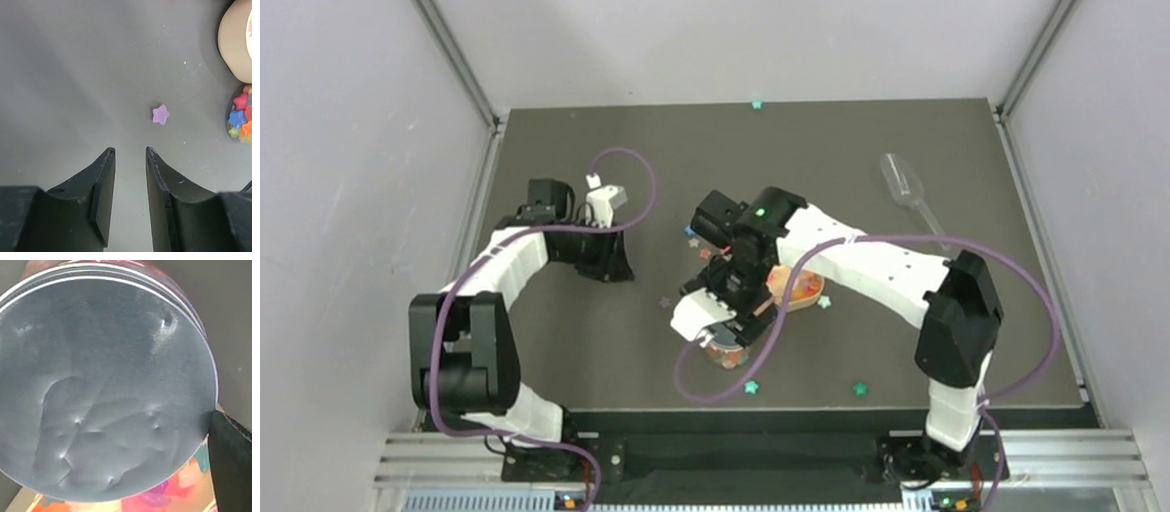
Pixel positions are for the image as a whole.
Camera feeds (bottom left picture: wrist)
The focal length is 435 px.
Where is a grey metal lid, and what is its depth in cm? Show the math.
Pixel: (90, 387)
Endpoints: (1, 296), (182, 465)
Size in the image = √((182 − 1)² + (465 − 296)²) = 248 px
Real size ≈ 8.5 cm
Distance = focal length × real size ÷ size in the image = 435 × 8.5 ÷ 248 = 14.9 cm
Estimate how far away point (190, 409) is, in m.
0.146
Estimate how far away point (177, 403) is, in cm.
14.5
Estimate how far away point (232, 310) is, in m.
0.269
